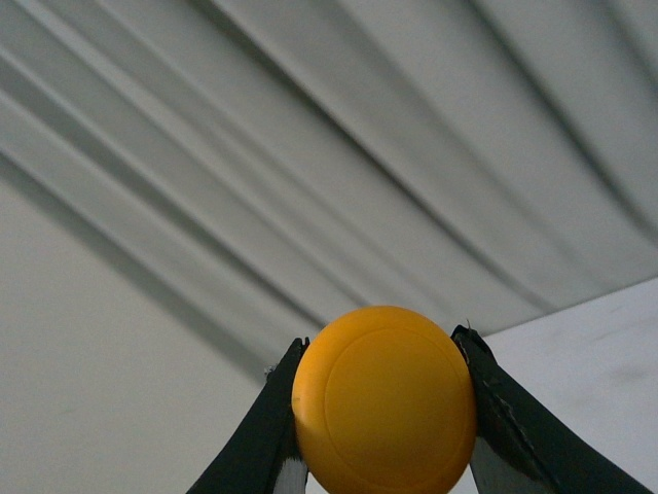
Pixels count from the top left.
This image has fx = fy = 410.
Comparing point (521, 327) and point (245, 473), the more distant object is point (521, 327).
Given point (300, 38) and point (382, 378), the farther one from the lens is point (300, 38).
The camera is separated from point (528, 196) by 440 mm.
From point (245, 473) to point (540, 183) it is 440 mm.
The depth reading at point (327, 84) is 439 mm.
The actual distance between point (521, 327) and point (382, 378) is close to 595 mm.
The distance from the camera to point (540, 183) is 422 mm.
